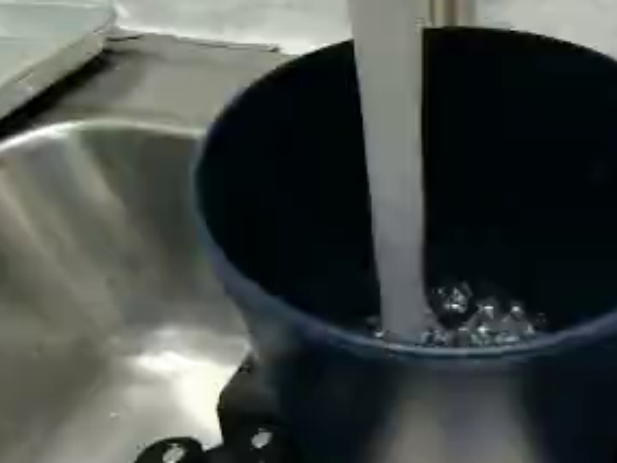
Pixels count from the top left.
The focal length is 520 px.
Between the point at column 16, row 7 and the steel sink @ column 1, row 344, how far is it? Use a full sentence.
The real-world distance between the steel sink @ column 1, row 344 and the point at column 16, row 7 is approximately 26.6 centimeters.
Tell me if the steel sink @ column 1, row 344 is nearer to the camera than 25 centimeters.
No
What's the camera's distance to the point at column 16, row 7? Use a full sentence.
The z-distance from the camera to the point at column 16, row 7 is 48.1 centimeters.
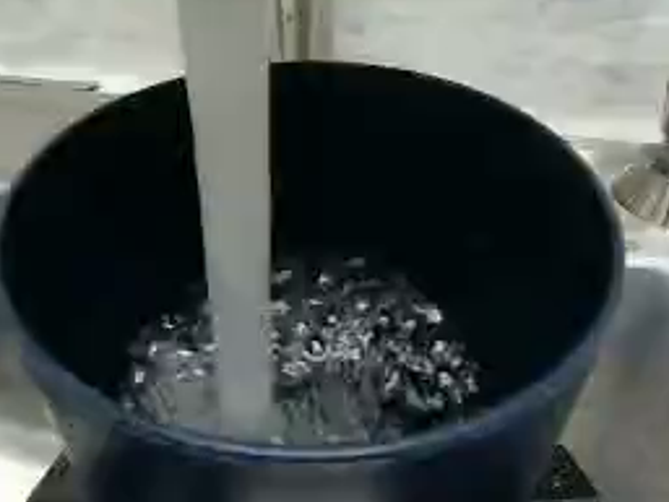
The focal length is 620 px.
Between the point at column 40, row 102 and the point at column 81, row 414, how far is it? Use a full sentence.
The real-world distance between the point at column 81, row 414 and the point at column 40, row 102 is approximately 36.4 centimeters.
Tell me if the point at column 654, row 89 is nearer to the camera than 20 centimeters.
No
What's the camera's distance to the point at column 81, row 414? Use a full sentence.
The z-distance from the camera to the point at column 81, row 414 is 6.7 centimeters.
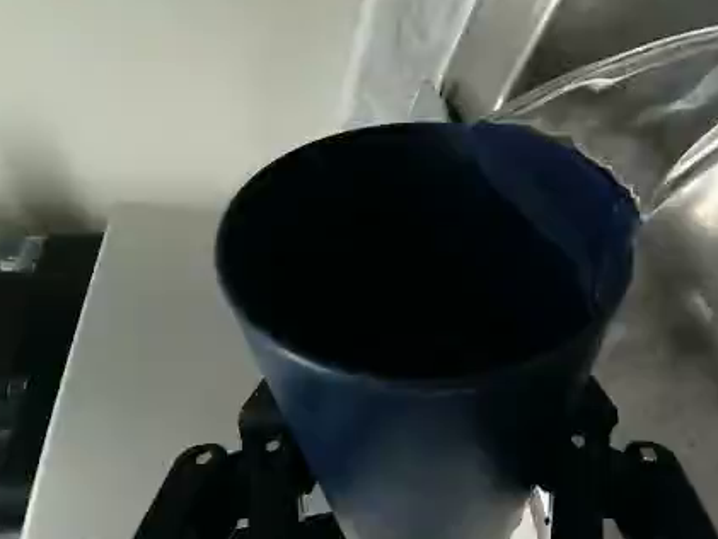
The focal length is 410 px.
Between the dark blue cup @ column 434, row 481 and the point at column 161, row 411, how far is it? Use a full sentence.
The real-world distance between the point at column 161, row 411 and the dark blue cup @ column 434, row 481 is approximately 37.4 centimeters.
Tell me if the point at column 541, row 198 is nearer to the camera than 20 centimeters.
Yes
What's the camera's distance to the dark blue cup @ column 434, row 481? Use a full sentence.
The z-distance from the camera to the dark blue cup @ column 434, row 481 is 8.0 centimeters.
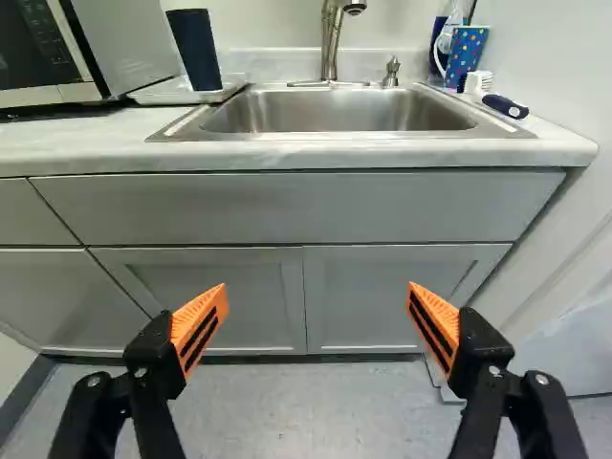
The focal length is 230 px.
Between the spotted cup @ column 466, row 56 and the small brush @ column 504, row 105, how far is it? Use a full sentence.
The real-world distance between the small brush @ column 504, row 105 and the spotted cup @ column 466, row 56 is approximately 26.6 centimeters.
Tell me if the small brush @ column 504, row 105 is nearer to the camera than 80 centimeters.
Yes
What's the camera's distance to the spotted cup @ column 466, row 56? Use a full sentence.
The z-distance from the camera to the spotted cup @ column 466, row 56 is 59.8 centimeters.
